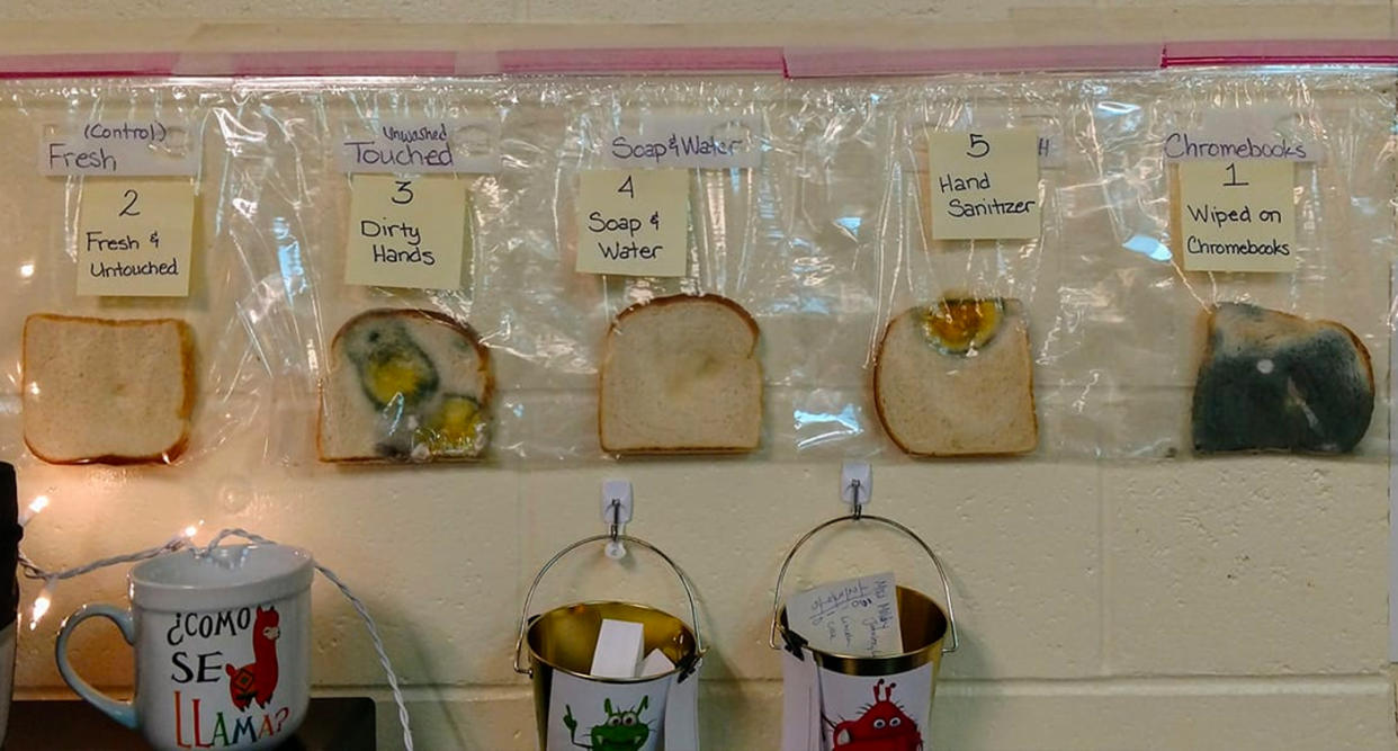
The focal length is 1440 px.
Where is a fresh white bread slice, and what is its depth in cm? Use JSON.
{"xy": [107, 389], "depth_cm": 93.2}
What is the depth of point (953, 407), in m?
0.938
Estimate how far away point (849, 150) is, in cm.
94.9
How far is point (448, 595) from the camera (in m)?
0.950
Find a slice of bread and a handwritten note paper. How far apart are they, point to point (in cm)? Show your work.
Slice of bread: pixel (1281, 383), depth ≈ 93.5 cm
Handwritten note paper: pixel (405, 231), depth ≈ 94.0 cm
Difference in the image plane ≈ 57.6 cm
Depth difference = 94.0 − 93.5 = 0.5 cm
Total distance = √(difference in the image plane² + depth difference²) = √(57.6² + 0.5²) = 57.6 cm
